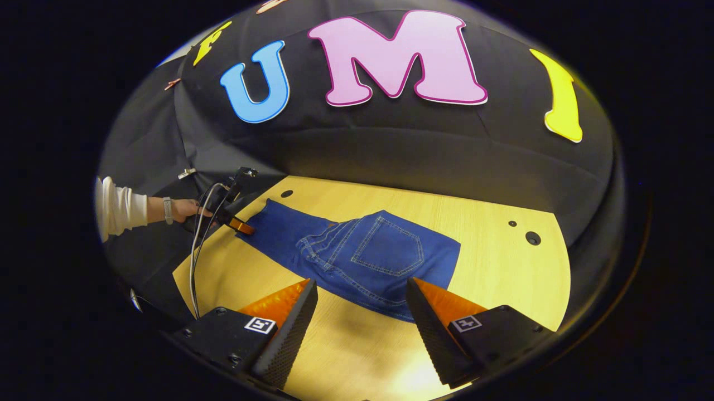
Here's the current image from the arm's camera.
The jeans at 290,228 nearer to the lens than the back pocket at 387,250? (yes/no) No.
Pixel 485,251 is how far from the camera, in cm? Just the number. 32.0
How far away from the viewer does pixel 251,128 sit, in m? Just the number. 0.609
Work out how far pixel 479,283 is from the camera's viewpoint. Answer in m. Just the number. 0.264
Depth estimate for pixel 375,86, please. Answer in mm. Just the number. 317
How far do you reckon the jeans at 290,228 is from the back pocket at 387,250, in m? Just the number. 0.323
